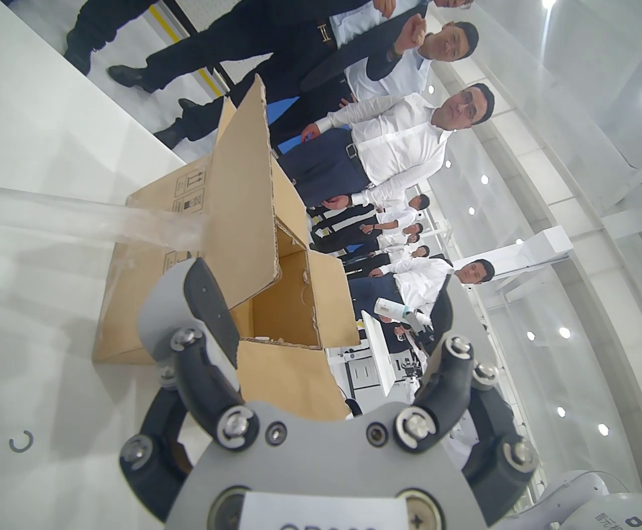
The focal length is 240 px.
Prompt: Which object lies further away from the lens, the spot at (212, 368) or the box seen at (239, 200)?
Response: the box seen at (239, 200)

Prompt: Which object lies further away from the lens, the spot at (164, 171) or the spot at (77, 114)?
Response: the spot at (164, 171)

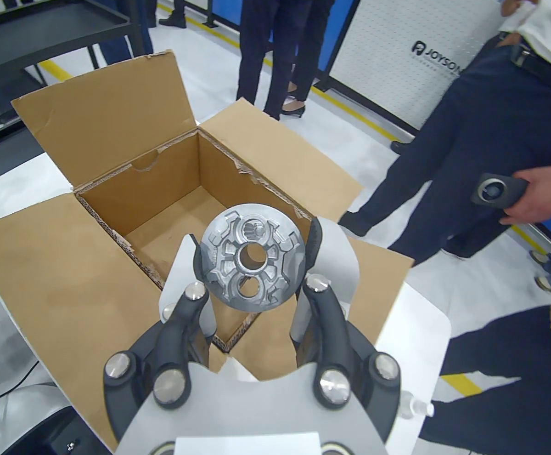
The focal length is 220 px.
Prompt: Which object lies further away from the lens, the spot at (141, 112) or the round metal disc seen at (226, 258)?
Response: the spot at (141, 112)

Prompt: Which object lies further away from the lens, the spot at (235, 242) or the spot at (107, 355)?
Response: the spot at (107, 355)

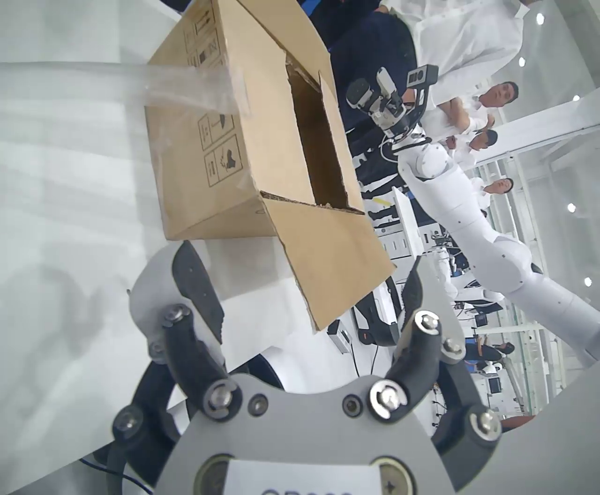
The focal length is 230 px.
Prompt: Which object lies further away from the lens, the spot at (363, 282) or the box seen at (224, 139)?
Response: the spot at (363, 282)

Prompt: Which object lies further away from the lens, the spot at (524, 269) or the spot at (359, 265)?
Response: the spot at (524, 269)

